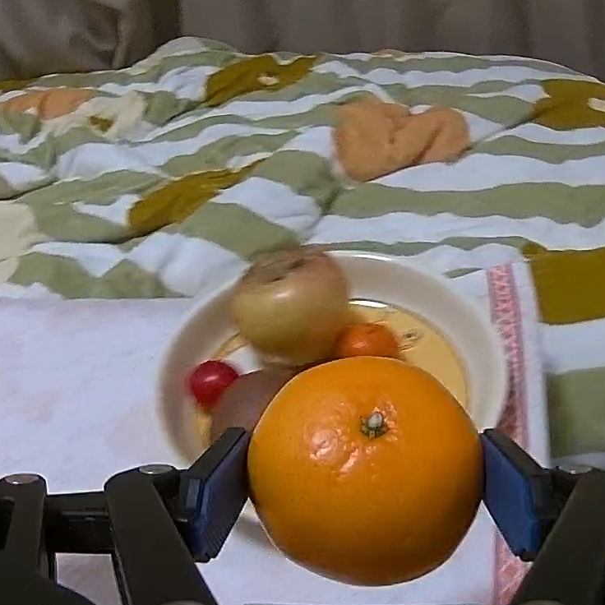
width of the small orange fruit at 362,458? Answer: ~4.7 centimeters
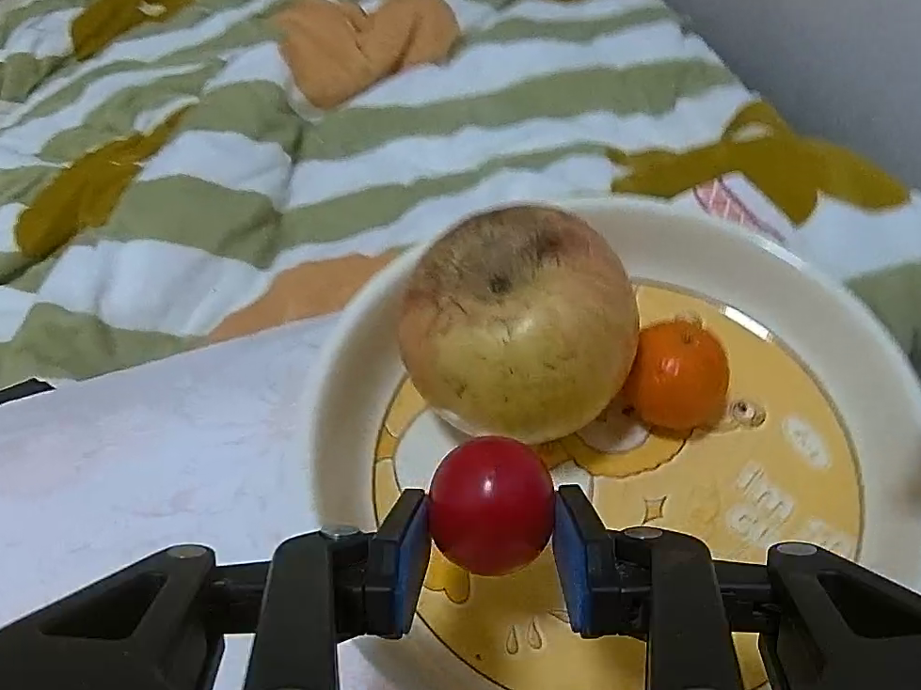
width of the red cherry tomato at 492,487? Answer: ~2.5 centimeters
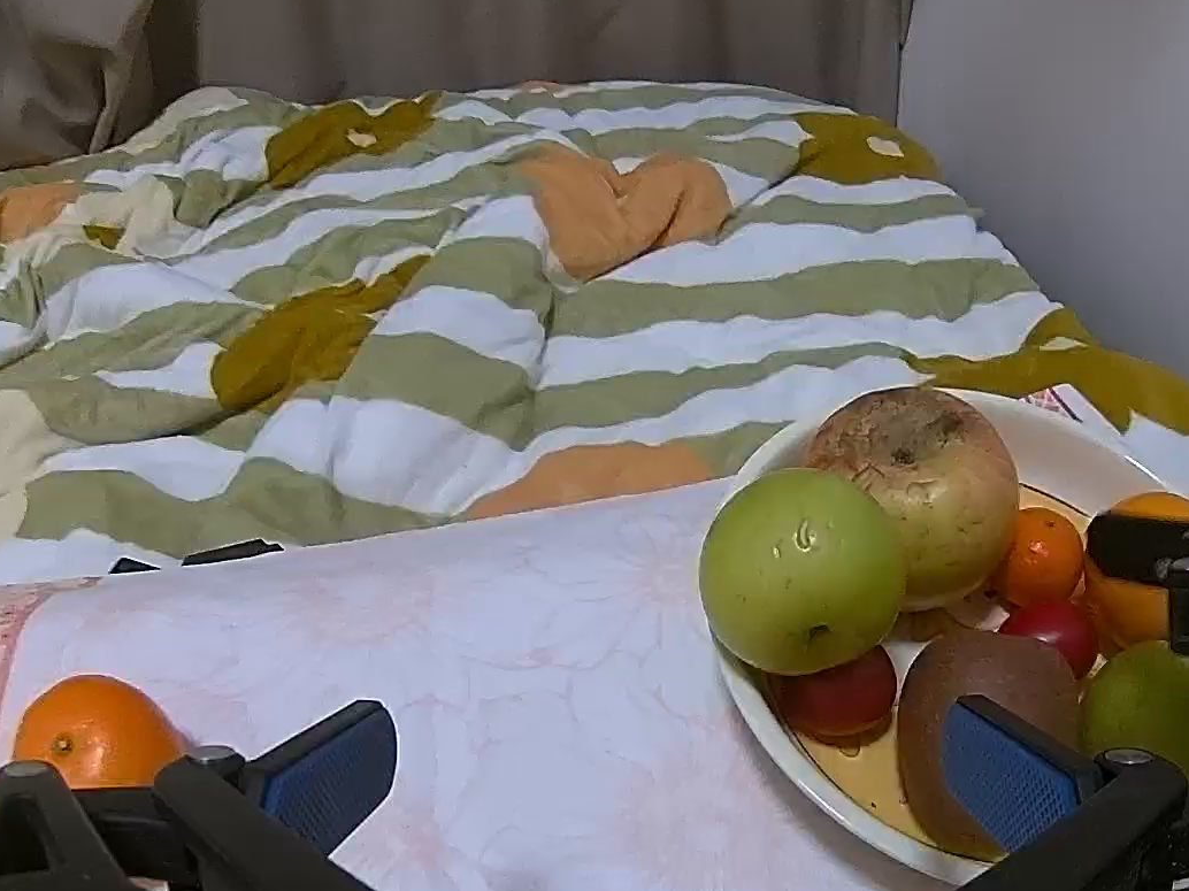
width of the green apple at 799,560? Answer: ~5.3 centimeters
